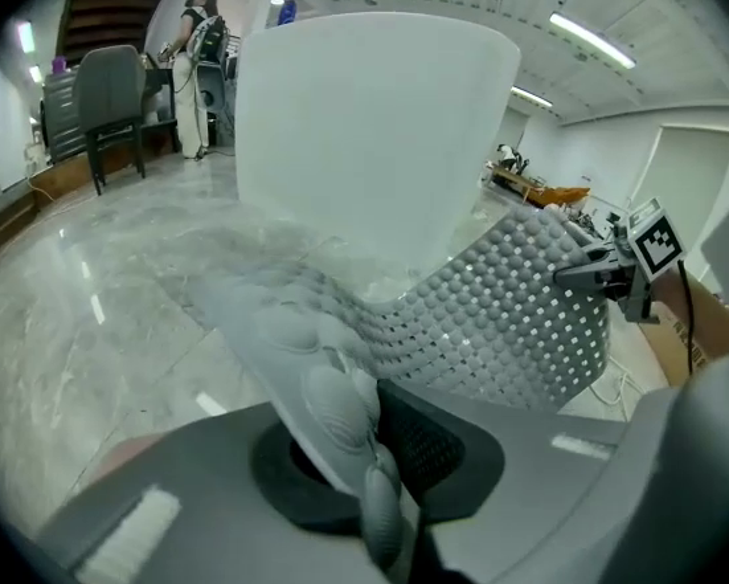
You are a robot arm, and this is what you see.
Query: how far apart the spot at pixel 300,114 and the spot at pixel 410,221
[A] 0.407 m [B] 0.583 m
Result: A
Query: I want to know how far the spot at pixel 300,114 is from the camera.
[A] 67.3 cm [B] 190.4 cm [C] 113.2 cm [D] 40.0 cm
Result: D
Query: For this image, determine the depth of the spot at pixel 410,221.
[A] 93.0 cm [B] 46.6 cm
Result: B
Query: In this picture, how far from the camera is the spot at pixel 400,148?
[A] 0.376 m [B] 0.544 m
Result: A
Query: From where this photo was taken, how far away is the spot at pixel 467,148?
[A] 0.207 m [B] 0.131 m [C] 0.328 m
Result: C
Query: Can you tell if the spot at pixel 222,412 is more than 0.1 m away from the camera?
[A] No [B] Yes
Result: B
